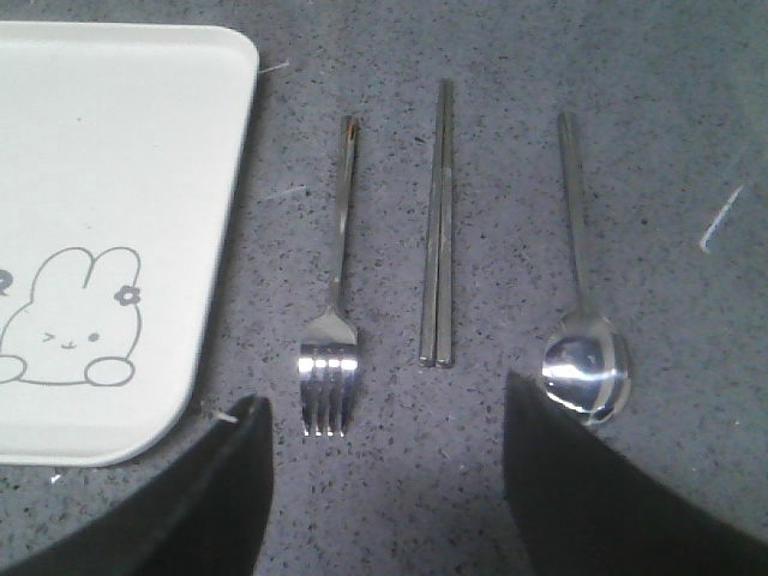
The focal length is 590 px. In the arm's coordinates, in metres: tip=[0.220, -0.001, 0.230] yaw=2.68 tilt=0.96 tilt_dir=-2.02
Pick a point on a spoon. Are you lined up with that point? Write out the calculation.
Spoon: pixel (585, 366)
Spot straight below the gripper: (407, 551)
Offset right in the image ≈ 0.081 m
Offset up in the image ≈ 0.071 m
Image right, in the arm's axes = (cos(yaw), sin(yaw)) = (cos(2.68), sin(2.68)) = (-0.895, 0.445)
Image up, in the arm's axes = (-sin(yaw), cos(yaw)) = (-0.445, -0.895)
Move = offset right * image right + offset up * image up = 0.081 * (-0.895, 0.445) + 0.071 * (-0.445, -0.895) = (-0.104, -0.027) m
New position = tip + move = (0.220, -0.001) + (-0.104, -0.027) = (0.116, -0.028) m
Distance to move = sqrt((-0.104)^2 + (-0.027)^2) = 0.107 m
Lined up (within 0.02 m)? 0.107 >= 0.02, so no
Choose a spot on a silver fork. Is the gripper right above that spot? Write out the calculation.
Silver fork: pixel (329, 366)
Spot straight below the gripper: (407, 551)
Offset right in the image ≈ -0.031 m
Offset up in the image ≈ 0.073 m
Image right, in the arm's axes = (cos(yaw), sin(yaw)) = (cos(2.68), sin(2.68)) = (-0.895, 0.445)
Image up, in the arm's axes = (-sin(yaw), cos(yaw)) = (-0.445, -0.895)
Move = offset right * image right + offset up * image up = -0.031 * (-0.895, 0.445) + 0.073 * (-0.445, -0.895) = (-0.005, -0.079) m
New position = tip + move = (0.220, -0.001) + (-0.005, -0.079) = (0.215, -0.080) m
Distance to move = sqrt((-0.005)^2 + (-0.079)^2) = 0.079 m
Lined up (within 0.02 m)? 0.079 >= 0.02, so no
